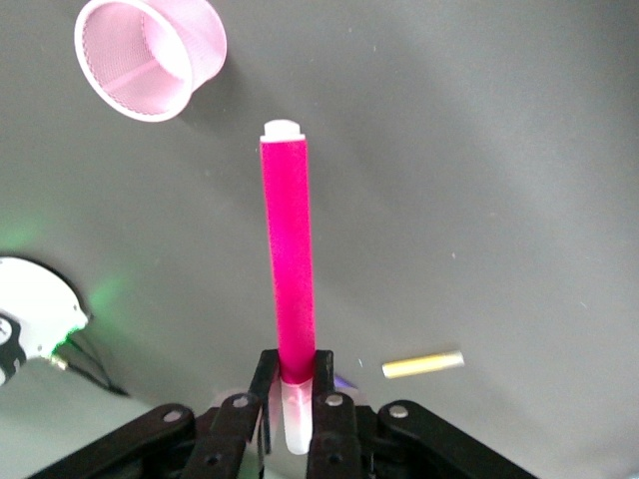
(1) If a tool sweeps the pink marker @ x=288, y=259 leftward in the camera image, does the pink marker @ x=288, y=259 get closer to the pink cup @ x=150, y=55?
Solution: yes
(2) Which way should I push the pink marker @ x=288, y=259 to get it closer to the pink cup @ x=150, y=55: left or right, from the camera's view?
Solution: left
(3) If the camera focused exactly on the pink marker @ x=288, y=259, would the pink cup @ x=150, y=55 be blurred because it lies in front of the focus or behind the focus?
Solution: behind the focus
